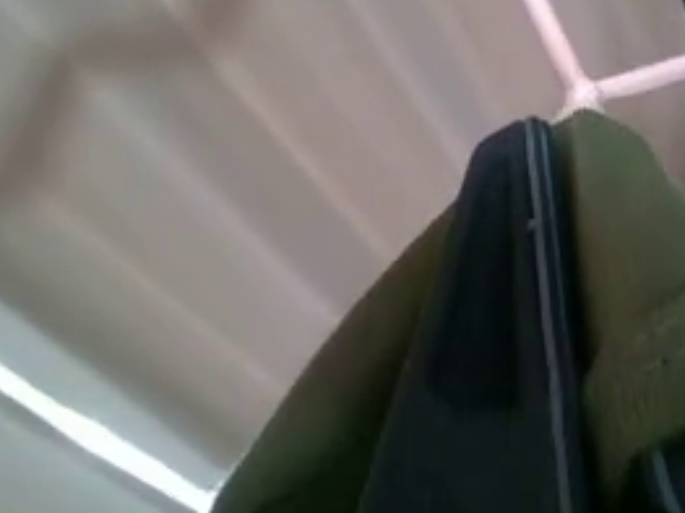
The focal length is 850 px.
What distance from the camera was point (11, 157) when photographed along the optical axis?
649 mm

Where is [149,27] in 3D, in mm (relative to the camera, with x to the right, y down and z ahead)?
(-142, -173, 657)

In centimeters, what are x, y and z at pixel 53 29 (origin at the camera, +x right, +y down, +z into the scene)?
(-18.6, -14.9, 58.2)

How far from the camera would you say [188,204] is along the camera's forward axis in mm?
685

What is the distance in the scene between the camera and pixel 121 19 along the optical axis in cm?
63.2

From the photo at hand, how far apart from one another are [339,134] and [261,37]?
0.377ft

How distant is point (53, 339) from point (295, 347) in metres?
0.25

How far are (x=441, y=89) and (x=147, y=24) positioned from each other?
0.27m

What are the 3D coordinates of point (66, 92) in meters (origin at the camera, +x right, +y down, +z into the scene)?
(-0.184, -0.113, 0.607)

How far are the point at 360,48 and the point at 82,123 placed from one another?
0.23 meters

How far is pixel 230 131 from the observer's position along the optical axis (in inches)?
28.04

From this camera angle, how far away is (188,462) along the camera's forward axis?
75.7cm

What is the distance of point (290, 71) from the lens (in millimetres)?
715

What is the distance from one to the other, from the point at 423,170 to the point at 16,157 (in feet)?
1.12

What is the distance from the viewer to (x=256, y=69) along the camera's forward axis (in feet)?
2.34

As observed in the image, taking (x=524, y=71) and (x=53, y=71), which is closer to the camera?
(x=53, y=71)

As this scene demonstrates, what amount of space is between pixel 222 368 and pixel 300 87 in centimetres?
26.7

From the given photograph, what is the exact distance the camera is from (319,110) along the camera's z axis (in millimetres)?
744

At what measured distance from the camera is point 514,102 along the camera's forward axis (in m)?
0.86
